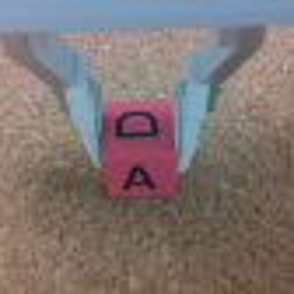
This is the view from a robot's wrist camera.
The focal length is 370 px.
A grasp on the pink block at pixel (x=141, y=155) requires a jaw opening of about 3.3 cm.
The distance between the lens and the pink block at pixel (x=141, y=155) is 17.3 cm.
